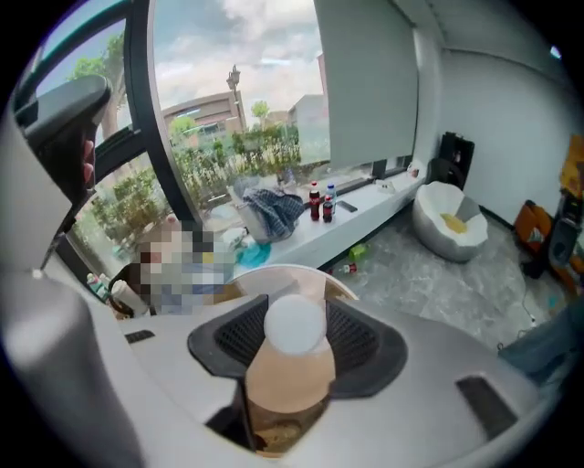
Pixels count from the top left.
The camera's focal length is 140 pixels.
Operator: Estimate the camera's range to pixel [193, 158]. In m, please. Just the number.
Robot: 0.498
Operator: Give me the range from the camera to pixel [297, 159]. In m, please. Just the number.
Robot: 0.758
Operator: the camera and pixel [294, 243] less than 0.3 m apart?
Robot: No
